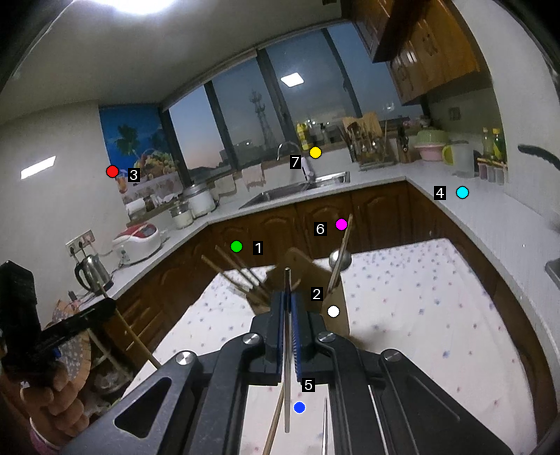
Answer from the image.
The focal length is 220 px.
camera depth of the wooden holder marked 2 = 11 in.
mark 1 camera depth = 64 in.
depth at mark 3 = 51 in.
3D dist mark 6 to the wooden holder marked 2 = 43 in.
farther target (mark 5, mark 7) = Mark 7.
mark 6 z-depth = 52 in.
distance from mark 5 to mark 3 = 77 in.
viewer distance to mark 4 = 24 in.
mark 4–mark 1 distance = 58 in.
